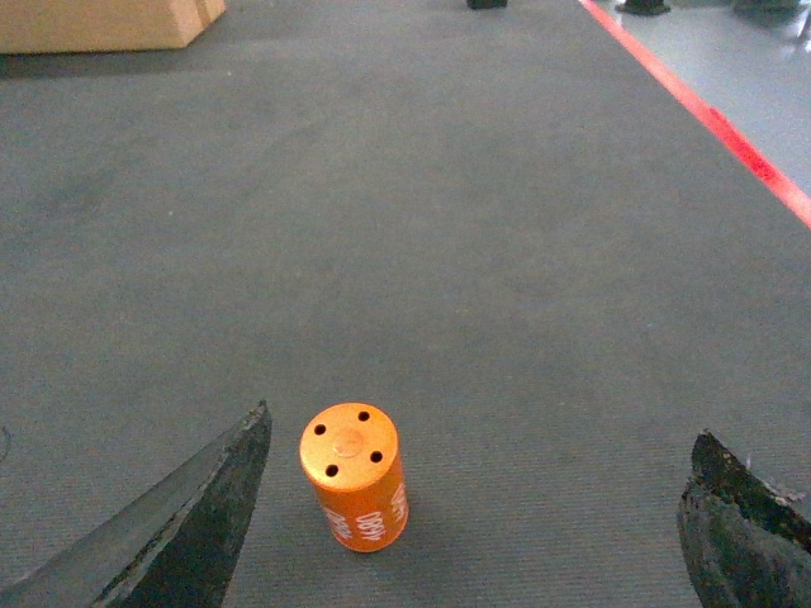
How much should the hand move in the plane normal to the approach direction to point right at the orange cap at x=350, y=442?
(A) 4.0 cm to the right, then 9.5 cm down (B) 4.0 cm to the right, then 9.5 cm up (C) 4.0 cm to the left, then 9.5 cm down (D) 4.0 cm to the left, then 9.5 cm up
(C)
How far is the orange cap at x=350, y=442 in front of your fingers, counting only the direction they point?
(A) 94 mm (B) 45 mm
(A)
